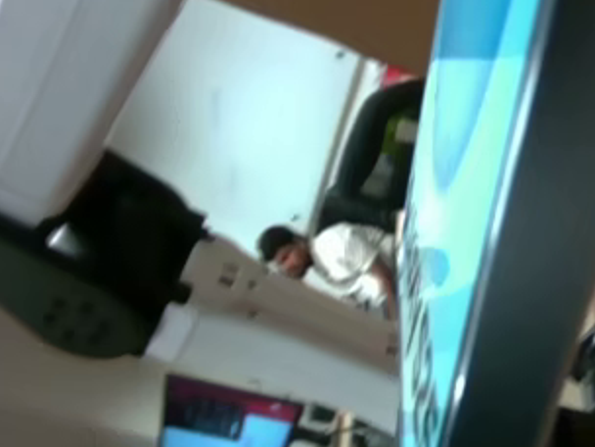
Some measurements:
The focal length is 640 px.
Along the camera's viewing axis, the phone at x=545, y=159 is 4.1 centimetres out.
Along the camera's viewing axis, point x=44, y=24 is 27.0 centimetres out.
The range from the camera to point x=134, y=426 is 396.1 centimetres.
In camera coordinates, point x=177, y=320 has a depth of 34.7 centimetres.
